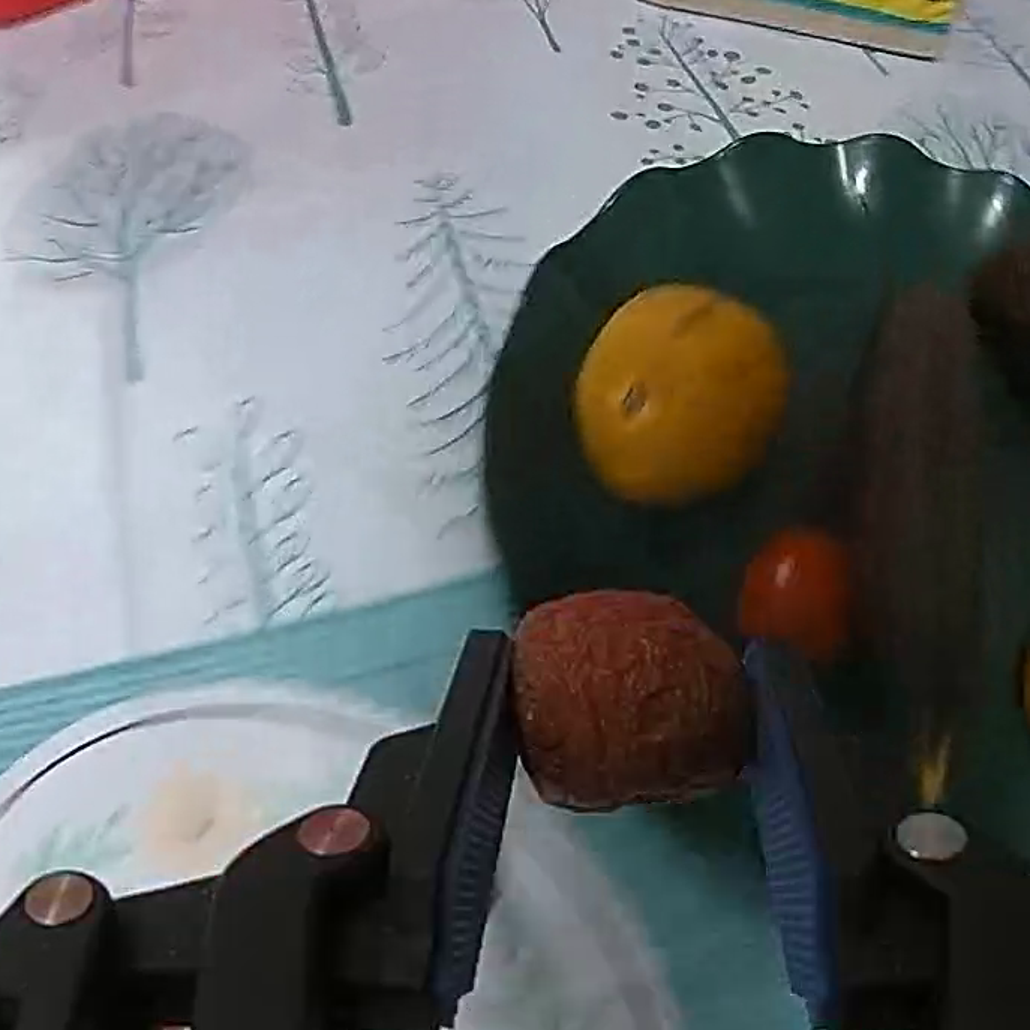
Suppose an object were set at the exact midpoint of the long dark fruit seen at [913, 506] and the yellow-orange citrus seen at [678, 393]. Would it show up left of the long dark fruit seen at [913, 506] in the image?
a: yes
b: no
a
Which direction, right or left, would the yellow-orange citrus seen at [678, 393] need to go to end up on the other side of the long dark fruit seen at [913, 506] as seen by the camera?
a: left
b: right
b
